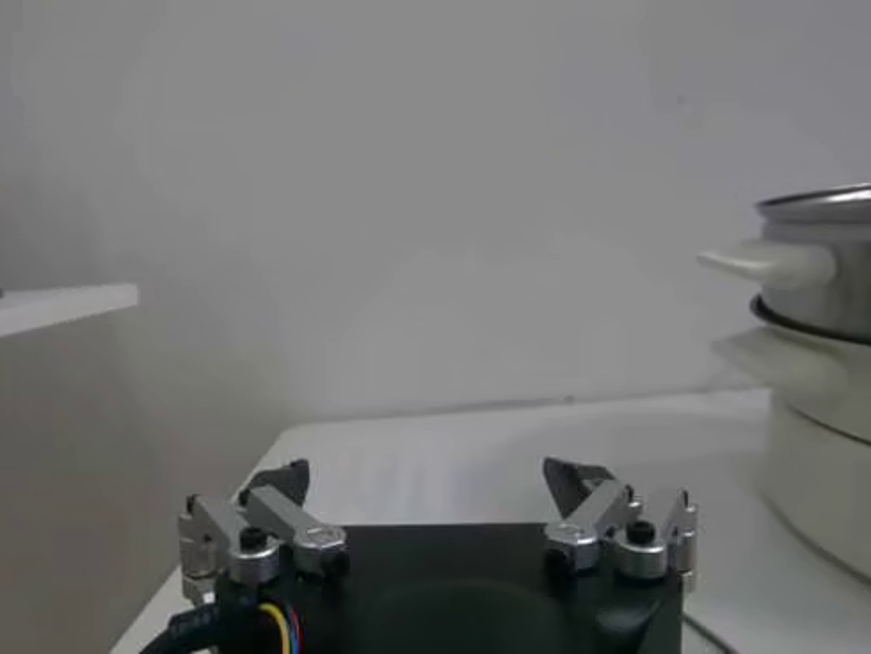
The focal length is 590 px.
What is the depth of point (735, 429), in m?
0.560
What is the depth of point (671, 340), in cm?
66.4
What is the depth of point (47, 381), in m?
0.778
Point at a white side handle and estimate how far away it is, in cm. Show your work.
Pixel: (790, 267)
Opposite edges: (697, 258), (835, 270)
Apparent size = √((835 − 697)² + (270 − 258)²) = 139 px
Physical size ≈ 7.6 cm
Distance from the camera = focal length × physical size / apparent size = 590 × 7.6 / 139 = 32.3 cm
